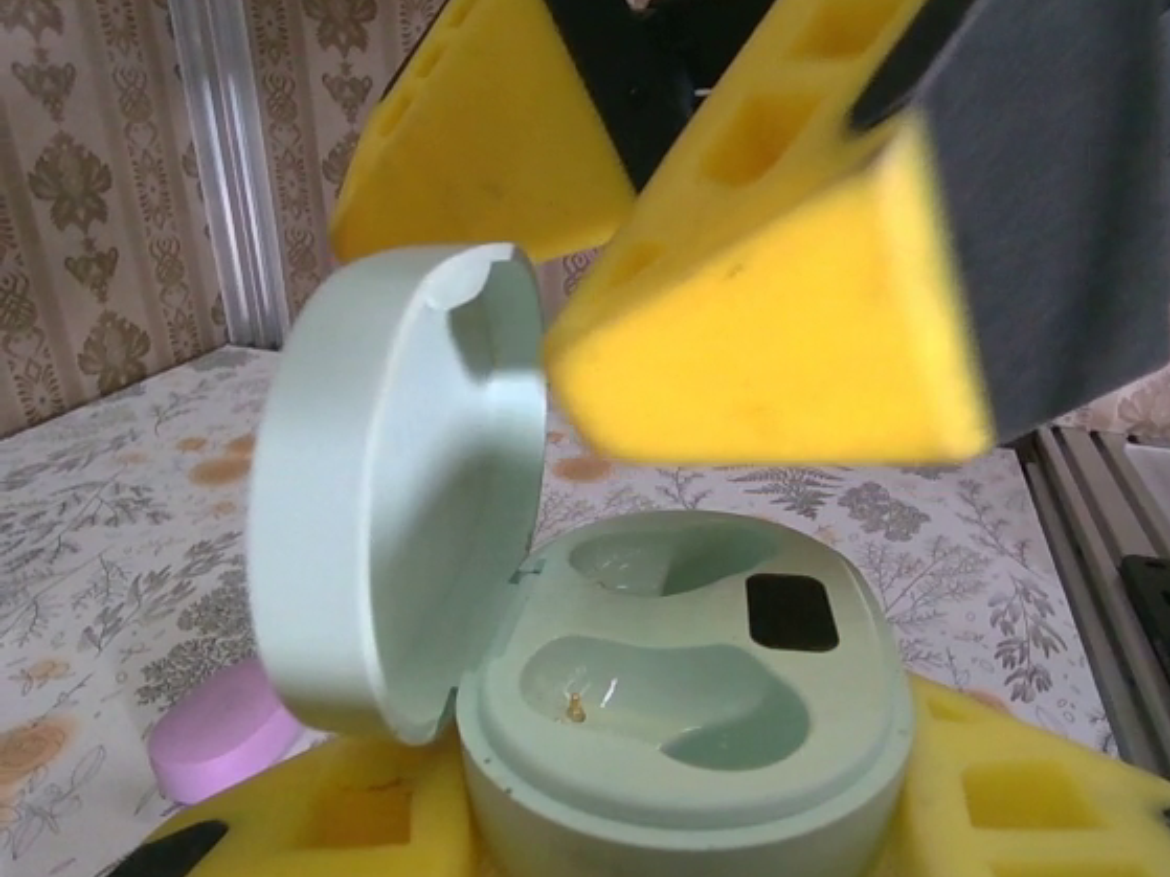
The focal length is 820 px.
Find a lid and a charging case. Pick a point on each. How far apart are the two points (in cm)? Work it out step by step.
Lid: at (398, 476), depth ≈ 6.7 cm
Charging case: at (672, 687), depth ≈ 7.1 cm
Difference across the image ≈ 2.9 cm
Depth difference = 7.1 − 6.7 = 0.4 cm
Total distance = √(difference across the image² + depth difference²) = √(2.9² + 0.4²) = 2.9 cm
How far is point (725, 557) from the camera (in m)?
0.091
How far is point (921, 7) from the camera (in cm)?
6.3
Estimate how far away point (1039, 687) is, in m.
0.385
